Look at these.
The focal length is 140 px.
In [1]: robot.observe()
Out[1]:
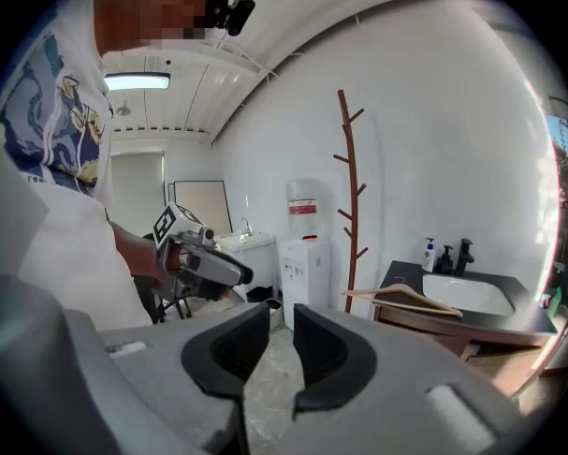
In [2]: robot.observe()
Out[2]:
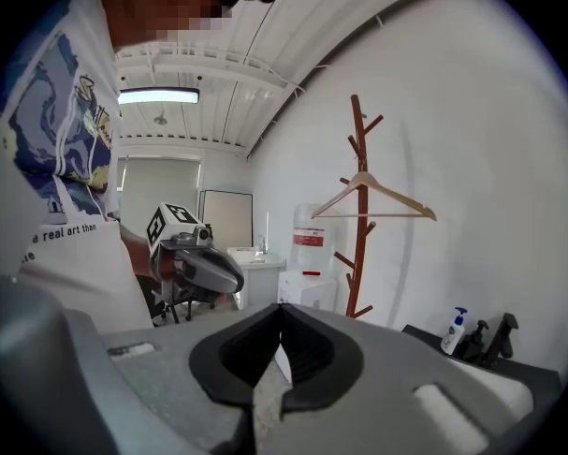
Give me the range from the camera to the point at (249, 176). Roughly 3.164m from the viewpoint.
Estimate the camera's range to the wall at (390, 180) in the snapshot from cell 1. Around 0.705m.
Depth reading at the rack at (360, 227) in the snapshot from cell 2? Maybe 0.451m.
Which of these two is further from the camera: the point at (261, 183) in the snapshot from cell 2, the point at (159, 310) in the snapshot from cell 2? My answer is the point at (261, 183) in the snapshot from cell 2.
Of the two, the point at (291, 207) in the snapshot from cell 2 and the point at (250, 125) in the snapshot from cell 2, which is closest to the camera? The point at (291, 207) in the snapshot from cell 2 is the nearer one.
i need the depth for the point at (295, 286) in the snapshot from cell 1 Close to 1.022m.
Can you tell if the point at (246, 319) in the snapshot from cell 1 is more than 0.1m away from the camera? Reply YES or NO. NO.
